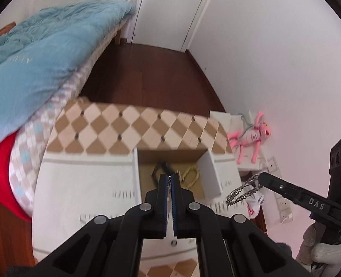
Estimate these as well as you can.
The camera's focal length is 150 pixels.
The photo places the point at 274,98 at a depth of 0.75 m.
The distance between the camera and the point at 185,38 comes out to 1.87 m.
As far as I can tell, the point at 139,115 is 0.44 m from the camera.
